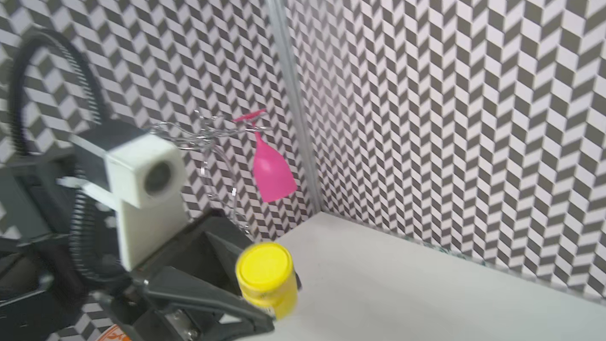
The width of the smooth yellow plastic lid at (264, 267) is 3 centimeters.
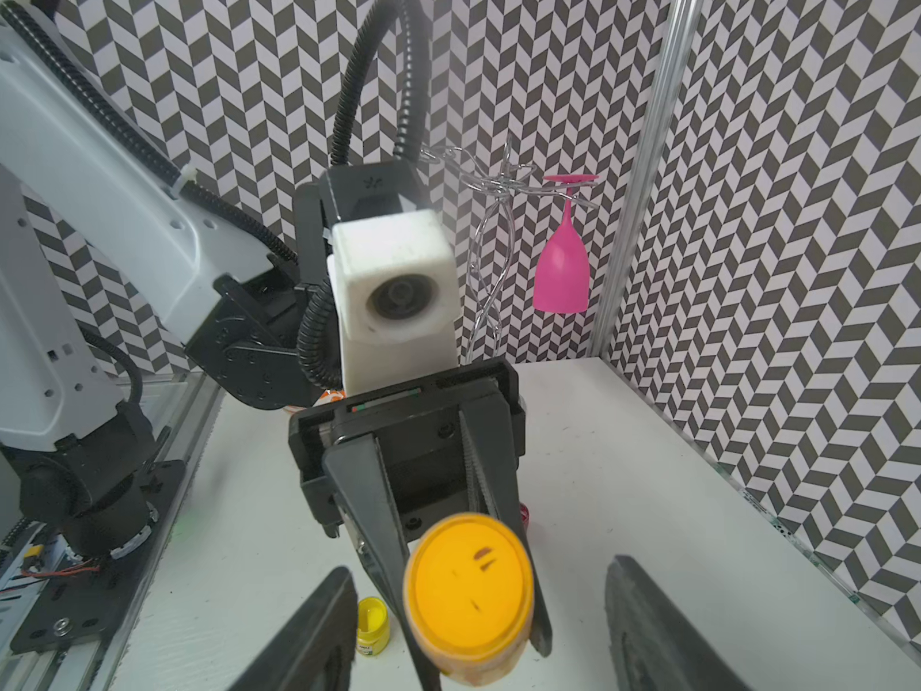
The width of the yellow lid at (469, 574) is 3 centimeters.
